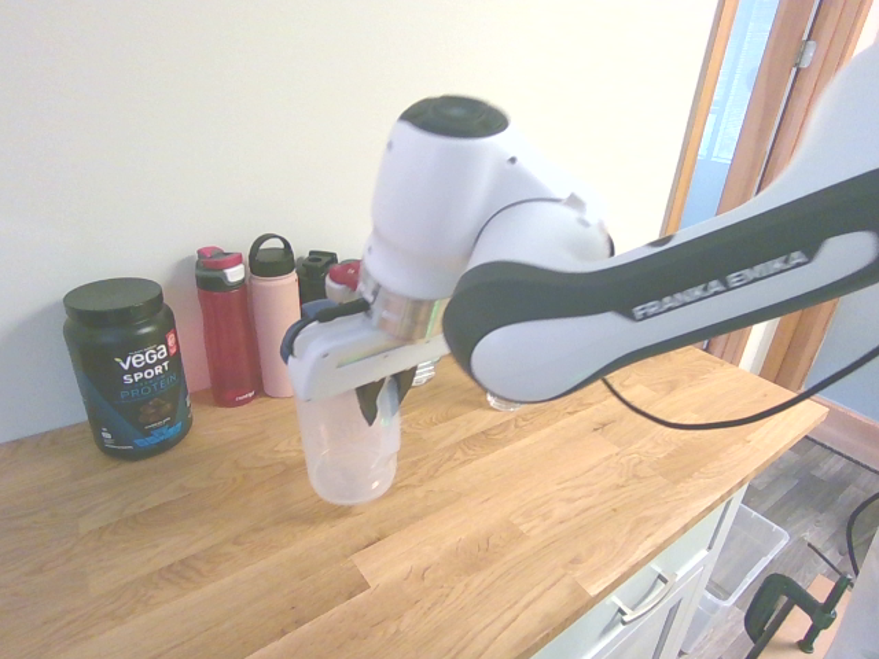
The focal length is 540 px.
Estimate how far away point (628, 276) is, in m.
0.276
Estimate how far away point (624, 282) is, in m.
0.277
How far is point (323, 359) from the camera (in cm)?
43.2
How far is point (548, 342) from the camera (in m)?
0.295
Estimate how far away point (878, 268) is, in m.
0.255
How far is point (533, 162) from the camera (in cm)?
35.8
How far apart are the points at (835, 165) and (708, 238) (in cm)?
6.3
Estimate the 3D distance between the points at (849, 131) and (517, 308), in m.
0.178
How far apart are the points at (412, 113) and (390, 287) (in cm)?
12.4
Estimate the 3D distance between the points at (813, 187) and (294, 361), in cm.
37.0
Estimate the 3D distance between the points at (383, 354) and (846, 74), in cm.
36.3
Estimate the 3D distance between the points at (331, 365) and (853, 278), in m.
0.349
